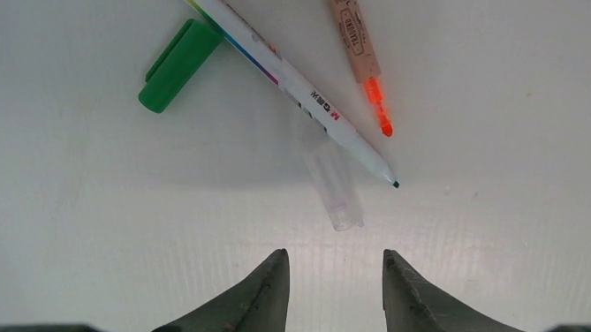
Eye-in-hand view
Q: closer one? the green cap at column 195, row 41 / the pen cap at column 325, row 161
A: the green cap
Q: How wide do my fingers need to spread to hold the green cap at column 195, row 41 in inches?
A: 0.6 in
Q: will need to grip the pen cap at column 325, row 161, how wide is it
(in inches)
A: 0.7 in
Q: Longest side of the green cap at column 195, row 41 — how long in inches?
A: 1.6 in
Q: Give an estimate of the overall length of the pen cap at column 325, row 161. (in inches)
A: 2.1 in
